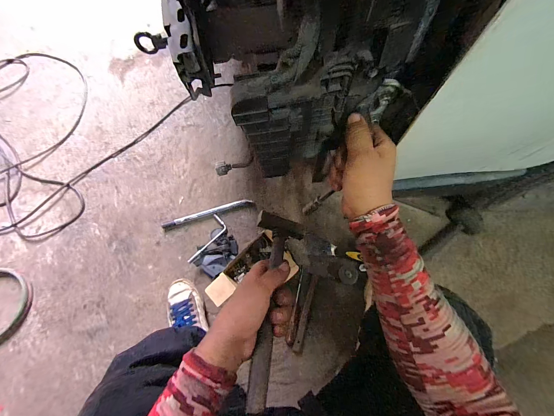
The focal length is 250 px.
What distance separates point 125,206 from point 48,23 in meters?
1.14

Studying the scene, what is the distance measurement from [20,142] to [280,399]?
1.28 metres

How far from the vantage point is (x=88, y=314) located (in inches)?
31.04

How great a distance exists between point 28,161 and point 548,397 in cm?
184.5

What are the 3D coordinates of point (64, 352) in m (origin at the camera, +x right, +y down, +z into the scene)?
(-0.610, 0.416, 0.759)

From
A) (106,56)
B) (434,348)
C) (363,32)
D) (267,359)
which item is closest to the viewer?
(363,32)

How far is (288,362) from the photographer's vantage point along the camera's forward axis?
72.6 cm

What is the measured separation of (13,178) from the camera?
931mm

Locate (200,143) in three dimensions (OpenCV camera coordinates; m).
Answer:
(-0.284, -0.238, 0.945)

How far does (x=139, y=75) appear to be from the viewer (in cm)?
105.5

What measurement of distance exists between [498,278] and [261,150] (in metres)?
0.92

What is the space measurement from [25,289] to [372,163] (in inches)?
42.44

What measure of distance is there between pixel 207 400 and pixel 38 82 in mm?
1394

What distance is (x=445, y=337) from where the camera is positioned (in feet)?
0.82

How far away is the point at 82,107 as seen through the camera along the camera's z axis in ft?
3.32

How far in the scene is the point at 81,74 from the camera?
105.9 centimetres

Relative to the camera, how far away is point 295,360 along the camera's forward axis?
0.73 m

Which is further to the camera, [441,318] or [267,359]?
[267,359]

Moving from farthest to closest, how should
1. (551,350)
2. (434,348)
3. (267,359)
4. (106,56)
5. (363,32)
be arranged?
(106,56), (551,350), (267,359), (434,348), (363,32)

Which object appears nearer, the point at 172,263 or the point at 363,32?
the point at 363,32

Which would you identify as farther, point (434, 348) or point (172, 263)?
point (172, 263)

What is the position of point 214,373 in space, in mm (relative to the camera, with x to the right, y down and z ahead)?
(-63, 169, 263)

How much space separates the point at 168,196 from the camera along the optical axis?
2.919 feet
